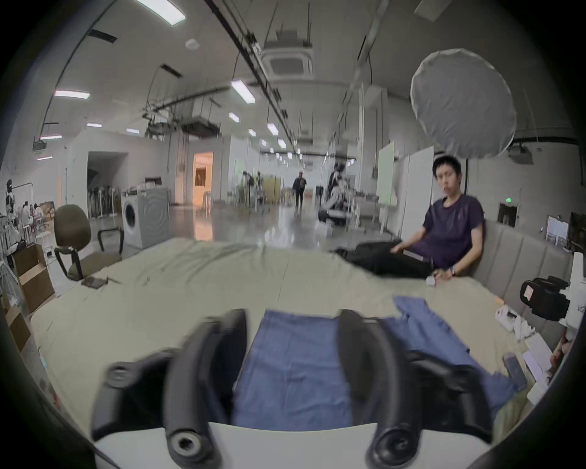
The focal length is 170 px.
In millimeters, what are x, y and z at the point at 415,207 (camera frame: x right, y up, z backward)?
(2295, 531, -2738)

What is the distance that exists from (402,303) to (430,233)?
0.641 meters

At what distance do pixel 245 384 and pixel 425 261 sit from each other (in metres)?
1.091

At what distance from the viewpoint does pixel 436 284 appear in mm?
733

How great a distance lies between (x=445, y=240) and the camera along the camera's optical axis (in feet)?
2.608

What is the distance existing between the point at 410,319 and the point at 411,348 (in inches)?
6.29

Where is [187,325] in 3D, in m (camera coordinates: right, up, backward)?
(-0.343, -0.295, -0.448)

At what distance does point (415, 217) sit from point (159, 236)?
432.6 cm

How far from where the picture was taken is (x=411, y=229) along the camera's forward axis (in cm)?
285.8

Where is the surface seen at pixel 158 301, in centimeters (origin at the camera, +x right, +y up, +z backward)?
(-54.8, -27.0, -53.6)

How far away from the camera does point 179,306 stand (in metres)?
0.539

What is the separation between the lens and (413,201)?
2812 millimetres

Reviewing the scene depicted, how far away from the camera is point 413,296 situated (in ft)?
2.225

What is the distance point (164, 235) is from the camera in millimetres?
2200

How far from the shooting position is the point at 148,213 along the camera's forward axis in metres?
1.874

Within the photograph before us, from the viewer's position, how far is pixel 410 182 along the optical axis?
9.597 ft

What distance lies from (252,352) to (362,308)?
0.451 m
